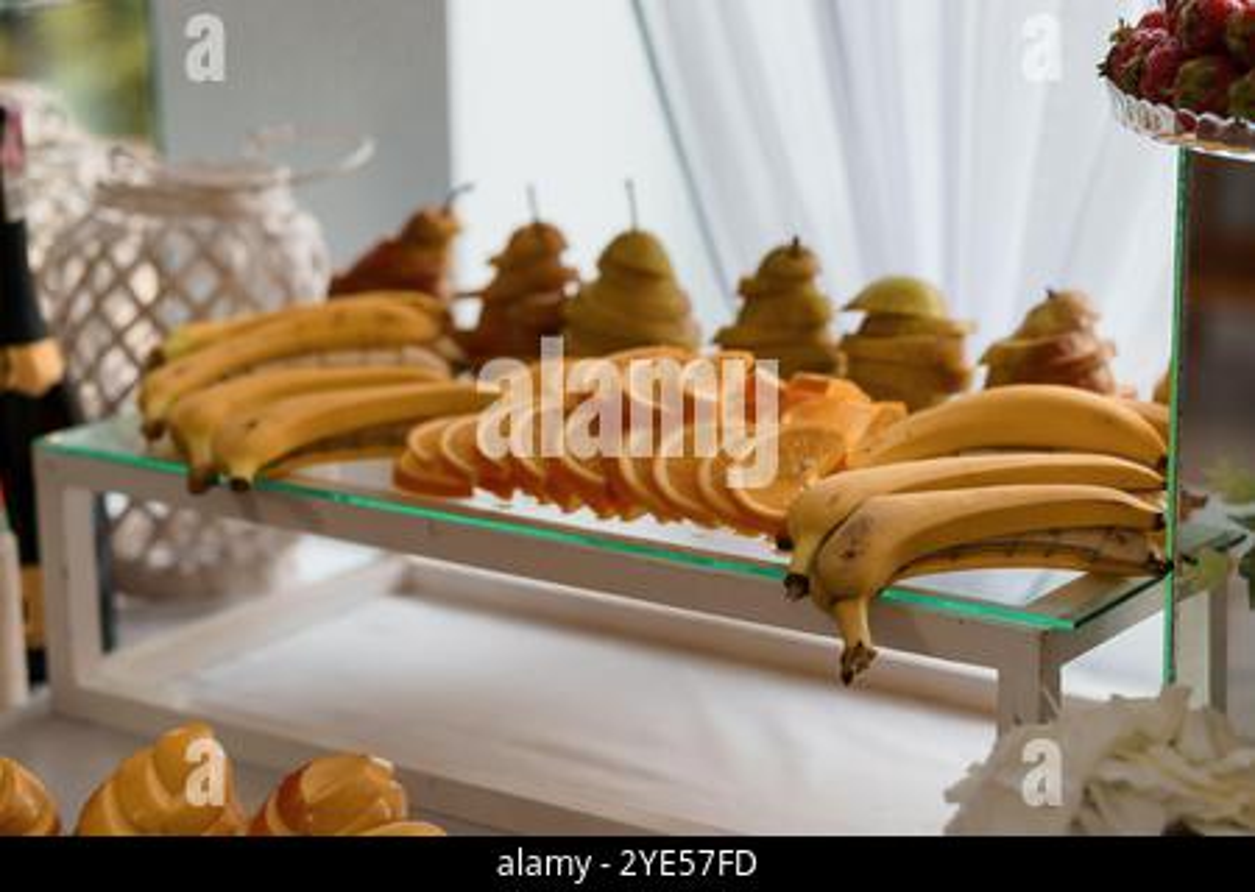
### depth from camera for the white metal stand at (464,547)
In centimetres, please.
about 174.9 centimetres

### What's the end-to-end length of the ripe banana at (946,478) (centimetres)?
about 17.4 centimetres

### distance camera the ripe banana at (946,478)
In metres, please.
about 1.650 metres

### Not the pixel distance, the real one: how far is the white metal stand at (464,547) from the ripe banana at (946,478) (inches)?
about 10.1 inches

